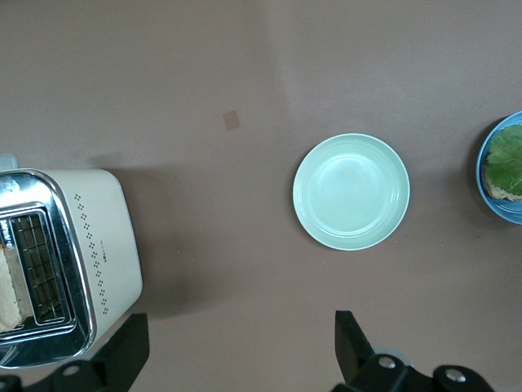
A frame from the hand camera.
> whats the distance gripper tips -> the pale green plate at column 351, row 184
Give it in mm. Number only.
426
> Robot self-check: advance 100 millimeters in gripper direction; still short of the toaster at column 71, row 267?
yes
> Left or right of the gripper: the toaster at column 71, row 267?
left
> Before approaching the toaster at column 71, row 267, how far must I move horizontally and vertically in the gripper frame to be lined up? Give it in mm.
227 left / 41 down
